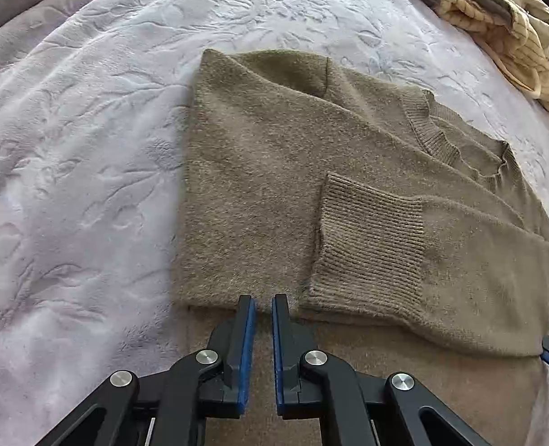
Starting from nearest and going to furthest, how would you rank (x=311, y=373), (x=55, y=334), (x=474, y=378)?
(x=311, y=373), (x=55, y=334), (x=474, y=378)

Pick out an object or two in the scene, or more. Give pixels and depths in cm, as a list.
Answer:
- pale embossed bedspread (51,140): 12.8 cm
- ribbed neckline (438,131): 20.8 cm

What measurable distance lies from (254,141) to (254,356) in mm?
121

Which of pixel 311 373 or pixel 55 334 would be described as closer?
pixel 311 373

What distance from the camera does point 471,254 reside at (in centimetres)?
18.0

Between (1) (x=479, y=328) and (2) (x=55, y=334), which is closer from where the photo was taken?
(2) (x=55, y=334)

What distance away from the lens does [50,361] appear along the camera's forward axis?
103 mm

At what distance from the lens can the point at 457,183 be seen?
198 mm

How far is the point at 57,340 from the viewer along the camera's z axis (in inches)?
4.27

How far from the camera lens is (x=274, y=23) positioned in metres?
0.193

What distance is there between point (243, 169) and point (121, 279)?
0.293ft

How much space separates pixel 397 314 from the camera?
150 millimetres

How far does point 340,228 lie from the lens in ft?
0.521

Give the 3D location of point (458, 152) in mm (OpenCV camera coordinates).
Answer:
(167, -65, 205)

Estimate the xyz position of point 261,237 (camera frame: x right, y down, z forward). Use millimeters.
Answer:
(-7, 8, 145)

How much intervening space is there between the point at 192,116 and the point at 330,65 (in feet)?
0.370

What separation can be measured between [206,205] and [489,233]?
9.09 inches

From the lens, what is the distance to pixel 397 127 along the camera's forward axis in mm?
201
